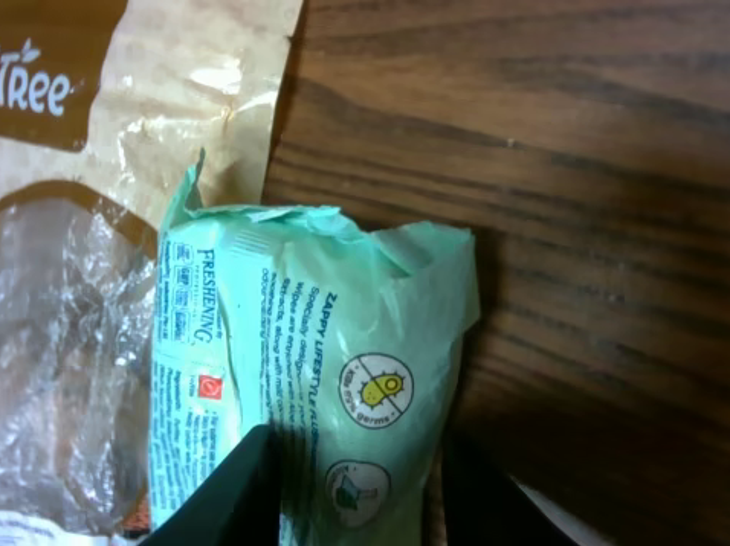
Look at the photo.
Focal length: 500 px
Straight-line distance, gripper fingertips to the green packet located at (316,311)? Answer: 32 millimetres
